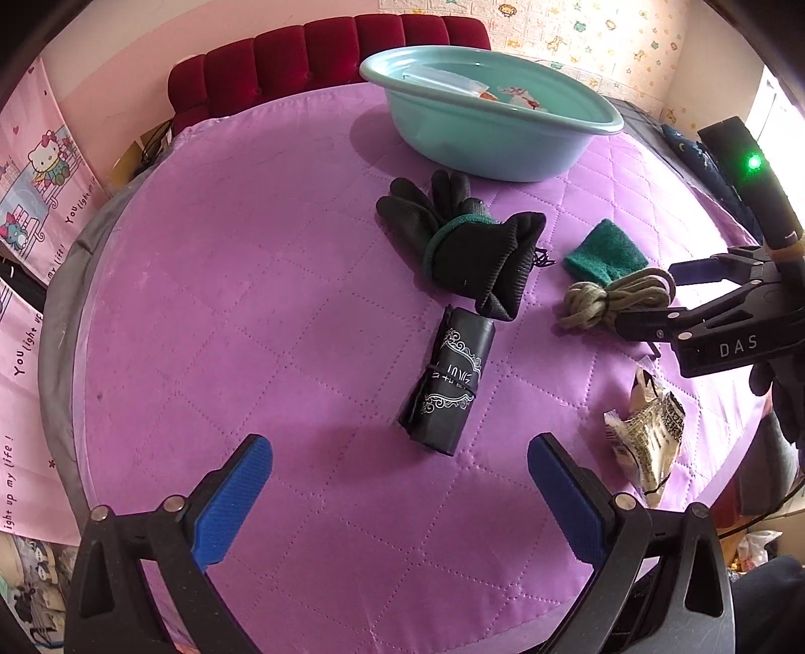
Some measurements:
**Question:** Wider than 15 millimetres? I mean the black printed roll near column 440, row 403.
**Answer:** yes

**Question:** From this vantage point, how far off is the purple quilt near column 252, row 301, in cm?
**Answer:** 19.4 centimetres

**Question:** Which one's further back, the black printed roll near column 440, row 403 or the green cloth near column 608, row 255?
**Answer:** the green cloth

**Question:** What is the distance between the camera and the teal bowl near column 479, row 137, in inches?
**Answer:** 7.7 inches

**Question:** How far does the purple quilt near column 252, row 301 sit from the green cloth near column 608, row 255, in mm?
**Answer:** 276 millimetres

